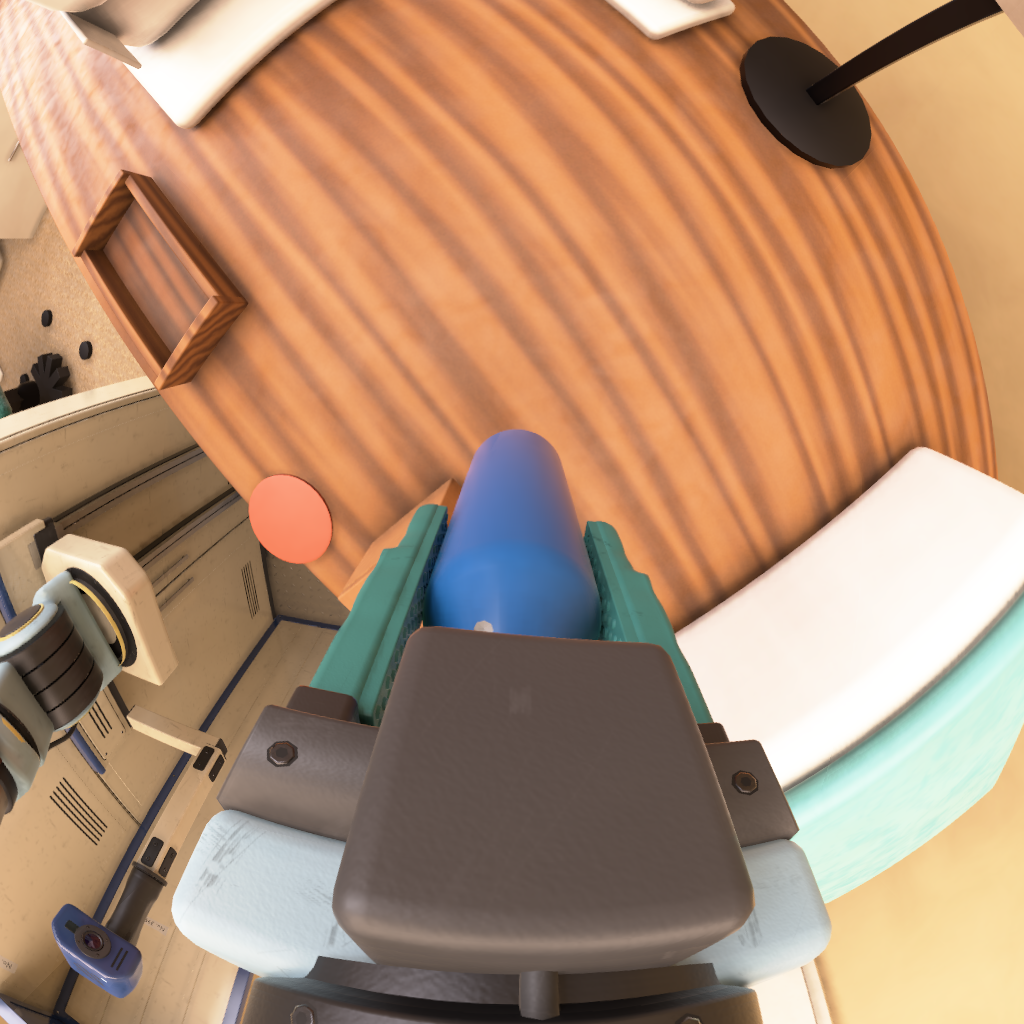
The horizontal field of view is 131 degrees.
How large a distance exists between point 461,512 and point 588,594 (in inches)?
2.22

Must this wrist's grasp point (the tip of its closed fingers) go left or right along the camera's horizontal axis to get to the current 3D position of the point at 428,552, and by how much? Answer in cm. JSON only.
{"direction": "left", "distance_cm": 2.6}

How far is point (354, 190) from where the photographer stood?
0.302m

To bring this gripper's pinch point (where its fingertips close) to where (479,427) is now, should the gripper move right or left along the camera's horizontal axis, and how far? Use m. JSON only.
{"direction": "left", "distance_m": 0.030}

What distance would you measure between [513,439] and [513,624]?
0.134 metres

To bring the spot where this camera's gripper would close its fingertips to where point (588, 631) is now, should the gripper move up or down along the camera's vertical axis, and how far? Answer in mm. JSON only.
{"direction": "down", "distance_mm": 23}

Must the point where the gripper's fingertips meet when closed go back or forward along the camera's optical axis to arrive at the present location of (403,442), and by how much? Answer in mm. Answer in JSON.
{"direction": "forward", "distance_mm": 224}

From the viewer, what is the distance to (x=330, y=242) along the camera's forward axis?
0.321m

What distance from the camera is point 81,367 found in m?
1.052

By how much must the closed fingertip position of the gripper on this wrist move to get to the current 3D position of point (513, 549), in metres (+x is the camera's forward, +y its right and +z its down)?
(-0.056, -0.001, 0.002)

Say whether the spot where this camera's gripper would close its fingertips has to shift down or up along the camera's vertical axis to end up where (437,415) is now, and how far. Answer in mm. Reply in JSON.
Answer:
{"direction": "up", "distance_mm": 93}

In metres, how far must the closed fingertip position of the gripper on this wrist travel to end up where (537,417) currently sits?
0.233

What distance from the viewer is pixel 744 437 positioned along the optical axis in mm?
383

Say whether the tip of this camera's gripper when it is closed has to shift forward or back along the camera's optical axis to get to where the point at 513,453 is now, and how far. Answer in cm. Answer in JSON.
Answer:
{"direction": "forward", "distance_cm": 2.5}

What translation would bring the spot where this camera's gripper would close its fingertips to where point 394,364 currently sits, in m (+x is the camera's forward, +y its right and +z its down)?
(0.197, -0.104, -0.136)

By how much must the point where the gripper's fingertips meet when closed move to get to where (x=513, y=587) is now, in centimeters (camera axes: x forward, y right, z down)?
(-6.3, -0.1, 1.0)

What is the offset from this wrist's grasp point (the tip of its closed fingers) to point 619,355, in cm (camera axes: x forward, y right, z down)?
(19.1, 9.1, -14.2)

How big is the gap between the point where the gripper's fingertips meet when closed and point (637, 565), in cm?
30.1

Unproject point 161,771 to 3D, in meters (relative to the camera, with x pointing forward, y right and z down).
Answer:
(0.609, -0.725, 0.537)

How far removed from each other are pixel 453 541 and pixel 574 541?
1.41 inches
